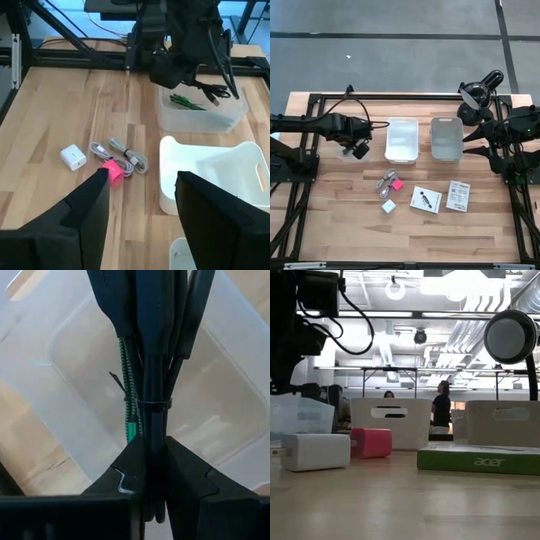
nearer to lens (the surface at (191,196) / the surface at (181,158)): The surface at (191,196).
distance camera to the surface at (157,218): 458 millimetres.
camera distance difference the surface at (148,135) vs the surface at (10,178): 98 millimetres.
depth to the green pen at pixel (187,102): 649 millimetres.
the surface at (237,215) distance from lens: 65 millimetres.
